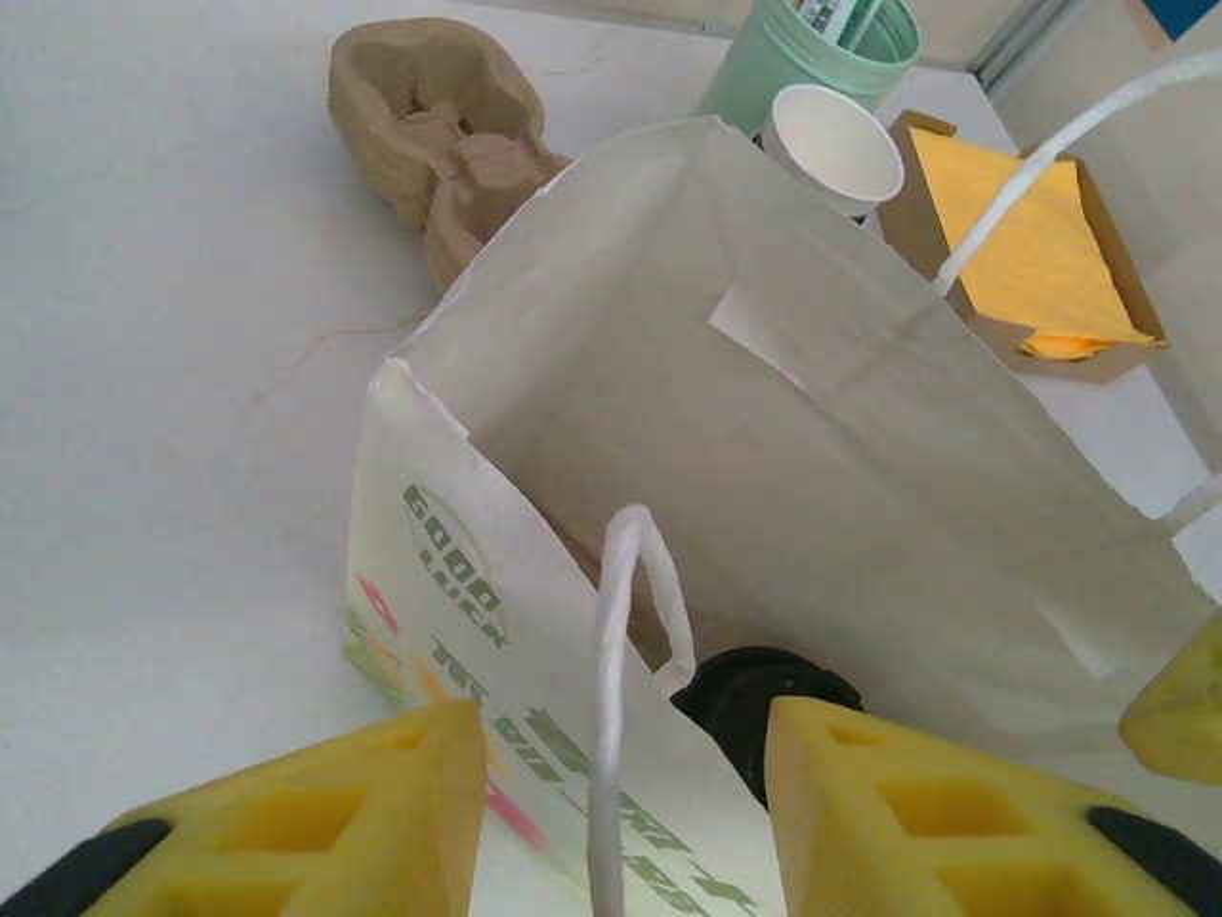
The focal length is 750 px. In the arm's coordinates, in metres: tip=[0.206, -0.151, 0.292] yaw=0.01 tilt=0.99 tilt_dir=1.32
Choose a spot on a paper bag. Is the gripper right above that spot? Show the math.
Paper bag: pixel (680, 339)
Going straight down, the gripper lands at: (391, 824)
Gap right in the image: about 0.050 m
Gap up in the image: about 0.130 m
Image right, in the arm's axes = (cos(yaw), sin(yaw)) = (cos(0.01), sin(0.01)) = (1.000, 0.010)
Image up, in the arm's axes = (-sin(yaw), cos(yaw)) = (-0.010, 1.000)
Move = gap right * image right + gap up * image up = 0.050 * (1.000, 0.010) + 0.130 * (-0.010, 1.000) = (0.049, 0.131) m
New position = tip + move = (0.206, -0.151) + (0.049, 0.131) = (0.255, -0.020) m
Distance to move = sqrt(0.049^2 + 0.131^2) = 0.140 m
Lined up (within 0.02 m)? 0.140 >= 0.02, so no
